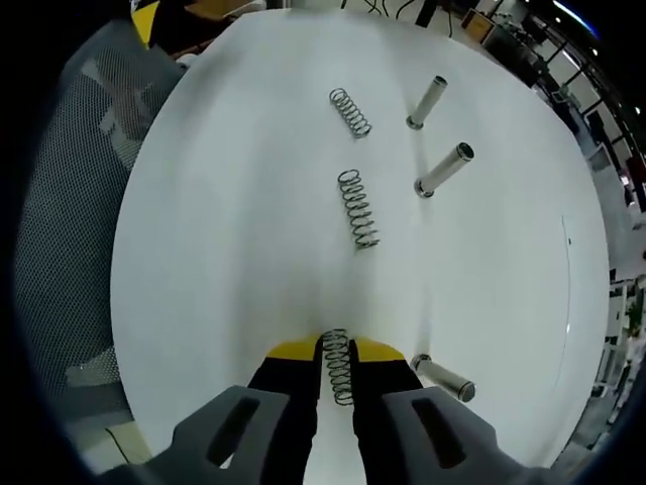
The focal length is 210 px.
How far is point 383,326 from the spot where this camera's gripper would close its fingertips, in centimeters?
3.2

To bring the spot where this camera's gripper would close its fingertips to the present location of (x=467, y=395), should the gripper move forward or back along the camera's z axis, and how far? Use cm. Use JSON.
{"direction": "back", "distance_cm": 5.3}

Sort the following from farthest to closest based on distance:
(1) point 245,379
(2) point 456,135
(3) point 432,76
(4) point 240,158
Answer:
(3) point 432,76 > (2) point 456,135 > (4) point 240,158 > (1) point 245,379

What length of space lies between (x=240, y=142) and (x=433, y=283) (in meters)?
0.18

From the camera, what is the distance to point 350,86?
0.17 metres

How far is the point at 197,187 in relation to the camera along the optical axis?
136 mm

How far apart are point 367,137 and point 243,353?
0.18m

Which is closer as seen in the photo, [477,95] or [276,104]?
[276,104]

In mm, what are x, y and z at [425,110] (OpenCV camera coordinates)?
(79, -115, 142)

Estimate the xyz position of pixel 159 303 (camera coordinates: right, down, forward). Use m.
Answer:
(-0.128, 0.042, 0.117)

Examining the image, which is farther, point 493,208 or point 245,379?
point 493,208

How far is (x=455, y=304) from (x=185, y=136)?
0.27 metres

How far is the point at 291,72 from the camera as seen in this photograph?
16.6cm

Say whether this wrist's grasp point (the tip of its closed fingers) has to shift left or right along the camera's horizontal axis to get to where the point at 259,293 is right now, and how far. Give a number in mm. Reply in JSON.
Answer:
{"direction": "left", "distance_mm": 50}

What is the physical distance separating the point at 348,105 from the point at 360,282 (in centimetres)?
14.9

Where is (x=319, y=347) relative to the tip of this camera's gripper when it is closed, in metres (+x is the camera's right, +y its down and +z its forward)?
(-0.010, -0.011, -0.024)

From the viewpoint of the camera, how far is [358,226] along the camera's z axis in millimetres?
140

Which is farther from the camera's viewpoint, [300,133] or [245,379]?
[300,133]

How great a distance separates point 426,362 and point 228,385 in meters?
0.14

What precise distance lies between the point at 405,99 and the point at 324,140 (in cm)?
10.8

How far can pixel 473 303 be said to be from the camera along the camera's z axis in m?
0.14

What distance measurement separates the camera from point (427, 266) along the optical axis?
5.60 inches

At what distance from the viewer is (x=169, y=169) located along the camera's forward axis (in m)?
0.14

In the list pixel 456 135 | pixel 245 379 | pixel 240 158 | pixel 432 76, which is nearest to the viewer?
pixel 245 379

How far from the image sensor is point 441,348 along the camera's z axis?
13.2 centimetres

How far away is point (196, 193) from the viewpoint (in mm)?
135

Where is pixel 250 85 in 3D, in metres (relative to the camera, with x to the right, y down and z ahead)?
(-0.082, -0.163, 0.159)
